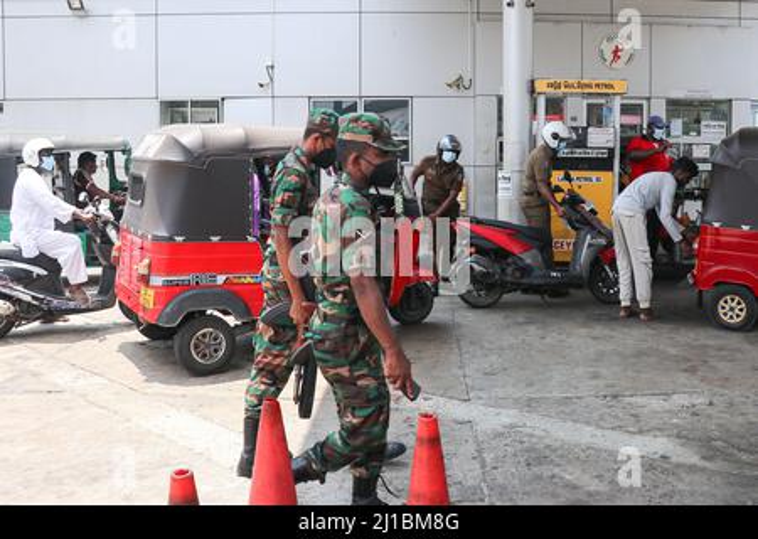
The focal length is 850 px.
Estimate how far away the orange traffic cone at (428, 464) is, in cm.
368.6
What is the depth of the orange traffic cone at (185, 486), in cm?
332.6
